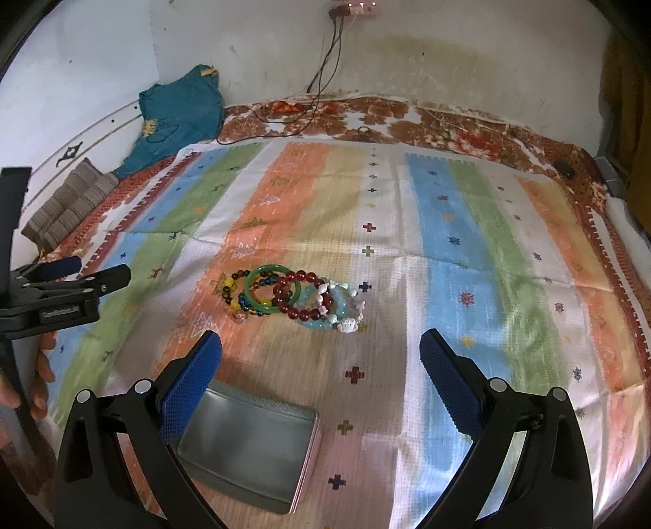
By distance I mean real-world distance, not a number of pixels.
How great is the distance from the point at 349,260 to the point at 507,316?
23.7cm

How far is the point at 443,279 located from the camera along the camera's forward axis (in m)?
0.309

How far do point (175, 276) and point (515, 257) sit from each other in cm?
55.3

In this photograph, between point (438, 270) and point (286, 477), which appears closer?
point (286, 477)

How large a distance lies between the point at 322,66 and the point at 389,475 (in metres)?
1.088

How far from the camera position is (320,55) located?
0.683m

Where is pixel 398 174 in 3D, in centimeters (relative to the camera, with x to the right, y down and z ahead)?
(15.9, -19.7, 49.9)

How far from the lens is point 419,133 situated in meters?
0.655

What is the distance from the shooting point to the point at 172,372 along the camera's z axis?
7.3cm

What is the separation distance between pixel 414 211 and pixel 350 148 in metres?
0.294

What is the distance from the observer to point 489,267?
12.66 inches

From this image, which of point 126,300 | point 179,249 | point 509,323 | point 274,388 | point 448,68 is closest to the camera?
point 274,388

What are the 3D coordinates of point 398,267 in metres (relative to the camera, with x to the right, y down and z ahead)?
(0.098, 0.002, 0.325)

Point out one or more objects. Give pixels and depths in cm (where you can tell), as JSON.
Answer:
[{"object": "teal garment", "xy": [179, 109], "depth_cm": 73.4}, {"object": "open metal tin", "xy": [248, 448], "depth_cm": 18.6}, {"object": "striped folded cloth", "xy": [68, 203]}, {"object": "green bangle", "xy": [273, 267]}, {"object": "floral bedspread", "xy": [386, 109], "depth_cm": 72.1}]

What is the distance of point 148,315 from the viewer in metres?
0.286

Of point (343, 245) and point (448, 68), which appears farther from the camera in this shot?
point (448, 68)

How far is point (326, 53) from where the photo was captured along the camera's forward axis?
67.4 cm

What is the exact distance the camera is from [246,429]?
0.199 meters
